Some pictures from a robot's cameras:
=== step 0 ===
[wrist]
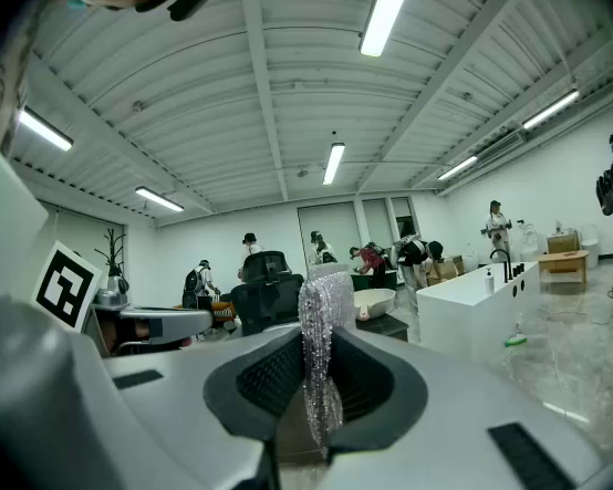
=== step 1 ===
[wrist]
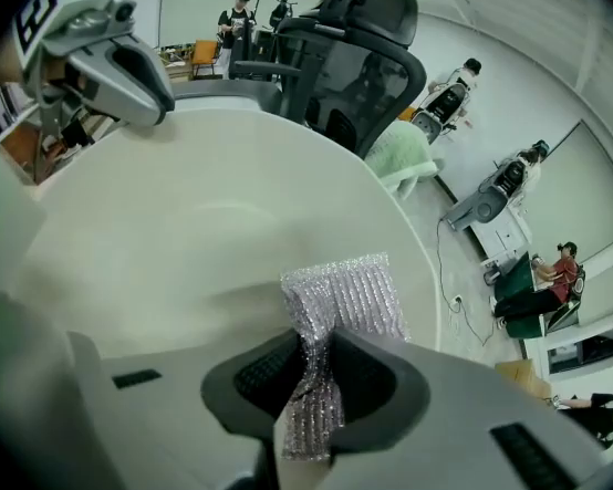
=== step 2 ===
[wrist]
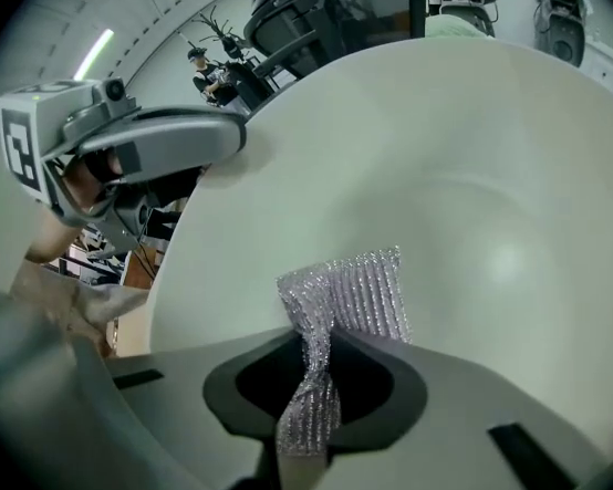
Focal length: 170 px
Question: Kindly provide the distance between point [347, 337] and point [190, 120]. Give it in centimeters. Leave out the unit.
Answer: 15

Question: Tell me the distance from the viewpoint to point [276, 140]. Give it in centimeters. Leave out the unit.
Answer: 10

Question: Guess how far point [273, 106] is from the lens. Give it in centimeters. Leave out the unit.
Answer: 9

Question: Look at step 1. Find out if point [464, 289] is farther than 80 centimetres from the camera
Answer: yes

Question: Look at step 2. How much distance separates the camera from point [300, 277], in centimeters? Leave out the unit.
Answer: 11

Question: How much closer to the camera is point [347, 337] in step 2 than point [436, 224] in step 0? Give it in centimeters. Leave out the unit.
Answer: 410

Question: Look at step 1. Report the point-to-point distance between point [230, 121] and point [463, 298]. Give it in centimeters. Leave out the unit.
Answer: 212

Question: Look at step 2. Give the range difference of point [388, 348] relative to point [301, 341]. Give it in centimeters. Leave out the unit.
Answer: -3

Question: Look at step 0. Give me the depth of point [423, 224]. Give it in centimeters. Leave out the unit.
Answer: 419

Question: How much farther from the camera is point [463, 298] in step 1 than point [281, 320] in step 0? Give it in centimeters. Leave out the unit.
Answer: 23

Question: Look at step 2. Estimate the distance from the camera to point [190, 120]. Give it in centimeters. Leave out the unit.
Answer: 7

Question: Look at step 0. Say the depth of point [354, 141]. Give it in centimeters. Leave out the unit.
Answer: 243

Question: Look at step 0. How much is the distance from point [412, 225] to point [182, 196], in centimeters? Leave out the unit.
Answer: 579

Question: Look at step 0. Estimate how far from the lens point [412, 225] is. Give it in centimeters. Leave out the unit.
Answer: 434

